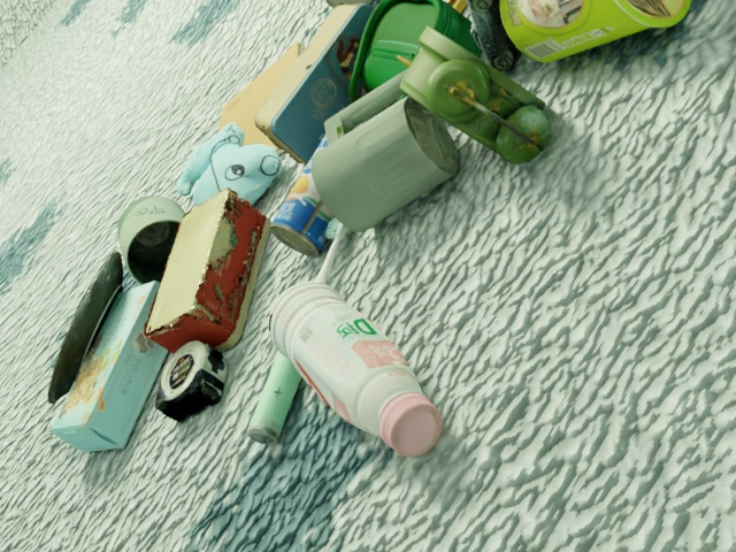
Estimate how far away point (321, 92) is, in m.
1.062
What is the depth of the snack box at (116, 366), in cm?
108.4
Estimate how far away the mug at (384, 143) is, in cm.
92.8
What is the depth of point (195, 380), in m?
0.963
